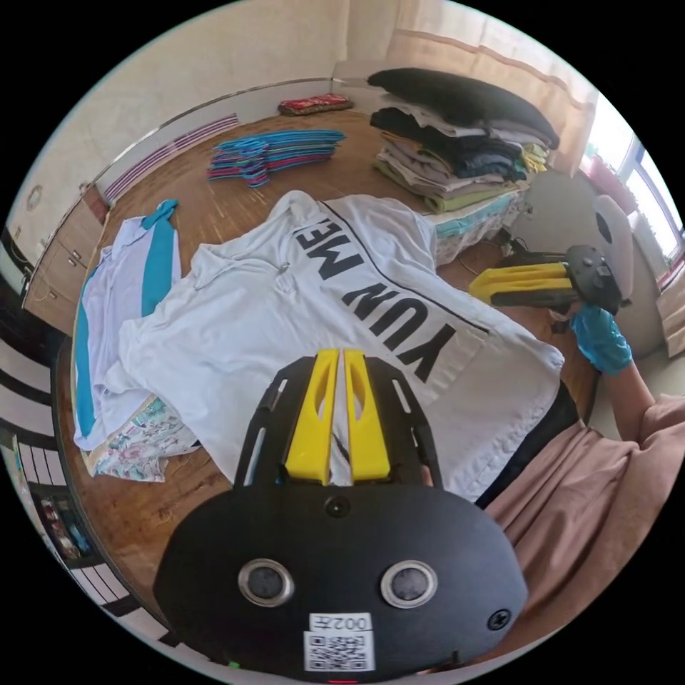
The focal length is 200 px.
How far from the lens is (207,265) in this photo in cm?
30.0

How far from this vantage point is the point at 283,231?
328 mm

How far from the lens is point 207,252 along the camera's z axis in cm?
30.0

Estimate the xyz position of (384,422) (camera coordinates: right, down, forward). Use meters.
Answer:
(0.015, 0.030, 0.075)

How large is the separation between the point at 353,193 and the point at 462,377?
478mm

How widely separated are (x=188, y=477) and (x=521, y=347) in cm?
117.4

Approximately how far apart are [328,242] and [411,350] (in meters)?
0.232

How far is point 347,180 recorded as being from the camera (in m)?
0.436

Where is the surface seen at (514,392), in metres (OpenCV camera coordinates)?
(0.190, 0.050, 0.175)

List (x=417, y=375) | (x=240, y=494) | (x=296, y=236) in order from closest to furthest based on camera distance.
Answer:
(x=240, y=494) → (x=417, y=375) → (x=296, y=236)

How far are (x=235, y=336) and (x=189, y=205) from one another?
559 mm

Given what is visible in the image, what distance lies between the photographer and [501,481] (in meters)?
0.136

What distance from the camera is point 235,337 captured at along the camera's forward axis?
269 mm

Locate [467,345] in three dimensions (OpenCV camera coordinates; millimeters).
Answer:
(148, -2, 219)

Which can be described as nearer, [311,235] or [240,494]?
[240,494]

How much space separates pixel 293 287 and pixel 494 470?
0.339 m

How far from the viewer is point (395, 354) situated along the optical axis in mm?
244

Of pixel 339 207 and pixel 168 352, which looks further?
pixel 339 207

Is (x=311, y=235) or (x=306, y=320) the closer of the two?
(x=306, y=320)

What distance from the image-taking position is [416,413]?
0.079 m

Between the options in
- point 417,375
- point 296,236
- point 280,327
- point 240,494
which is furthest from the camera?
point 296,236

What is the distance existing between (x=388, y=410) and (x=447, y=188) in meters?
0.551

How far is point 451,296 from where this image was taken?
0.261m
